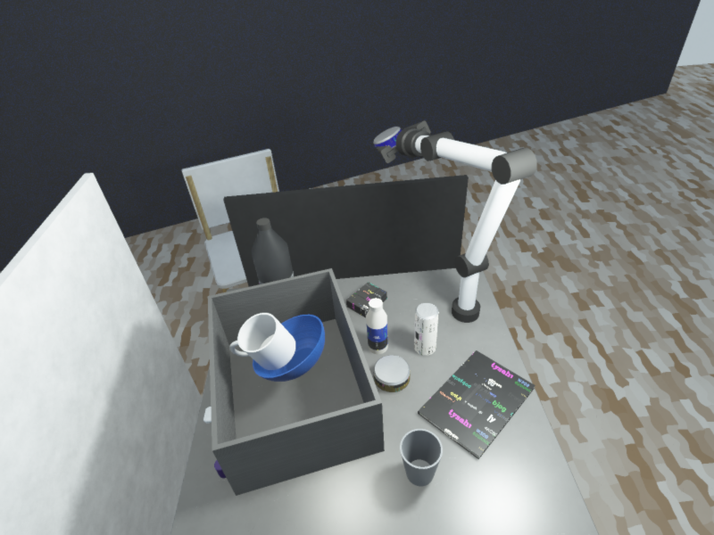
- The can at column 387, row 137 vs the mug at column 260, row 336: is the first one nearer the camera? Return JSON.
- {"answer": false}
- What's the distance to the bottle at column 377, row 327 from the camera position in inches? Roughly is fine. Return JSON.
- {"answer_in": 41}
- Okay, the spot at pixel column 456, row 383 versus the spot at pixel column 275, row 461: which one's closer to the camera? Return JSON.
- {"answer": "spot at pixel column 275, row 461"}
- Camera distance of the spot at pixel column 265, row 397 in inches? Roughly is fine. Return JSON.
- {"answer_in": 41}
- Estimate the camera's range to the spot at pixel column 111, row 394. Report lengths in inches. Roughly is fine. Return JSON.
- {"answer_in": 43}
- depth of the spot at pixel column 518, row 308
Report lengths in inches. Roughly is fine. Return JSON.
- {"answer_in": 96}
- which one is more distant the spot at pixel column 456, row 231 or the spot at pixel column 531, row 507
Return JSON.
- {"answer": "spot at pixel column 456, row 231"}
